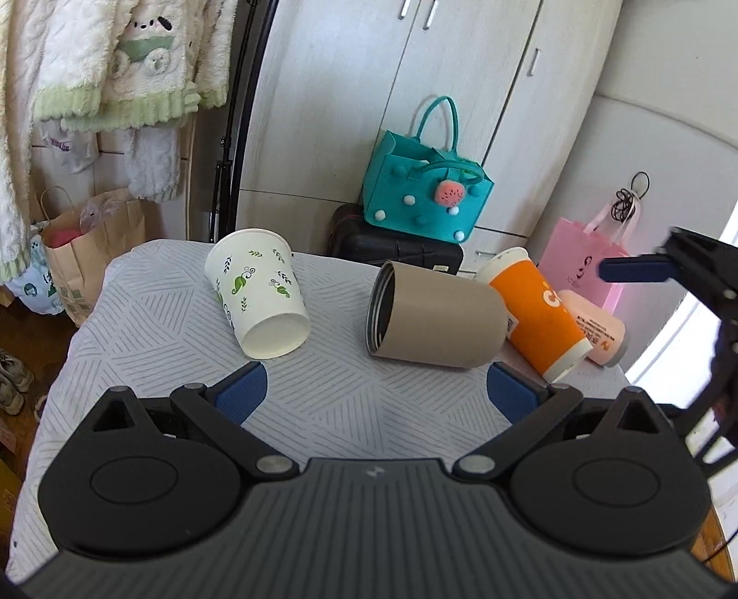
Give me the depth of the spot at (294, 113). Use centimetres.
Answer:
About 78.6 centimetres.
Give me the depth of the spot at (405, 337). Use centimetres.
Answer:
About 24.6 centimetres.
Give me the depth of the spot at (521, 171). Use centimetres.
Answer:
About 104.1 centimetres.
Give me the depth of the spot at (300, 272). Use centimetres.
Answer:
About 33.7 centimetres.
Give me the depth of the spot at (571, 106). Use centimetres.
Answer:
About 91.5 centimetres.
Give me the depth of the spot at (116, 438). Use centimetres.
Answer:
About 5.5 centimetres.
